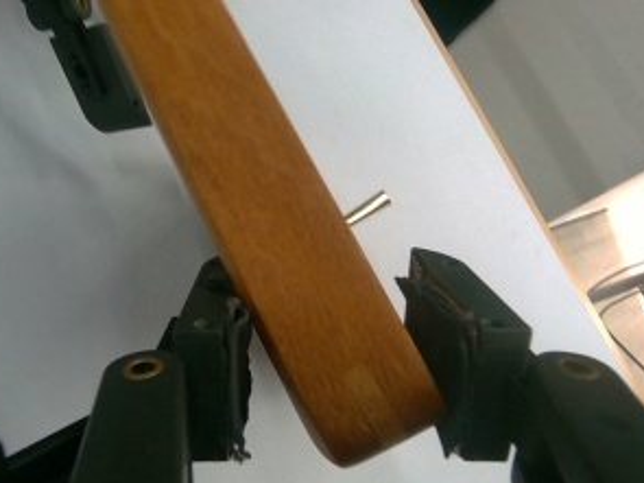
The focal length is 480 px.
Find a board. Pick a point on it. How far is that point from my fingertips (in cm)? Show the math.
Where the fingertips would meet: at (327, 289), depth ≈ 11.2 cm
Board: at (265, 197), depth ≈ 8.8 cm
Ahead = object depth - fingertip depth = 8.8 - 11.2 = -2.4 cm
Right of the fingertips ≈ -1.3 cm
Down from the fingertips ≈ -1.8 cm
Distance = √(ahead² + right² + down²) = √((-2.4)² + (-1.3)² + (-1.8)²) = 3.3 cm
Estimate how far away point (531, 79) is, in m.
1.64
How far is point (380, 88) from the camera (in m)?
0.38
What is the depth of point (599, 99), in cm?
150.3
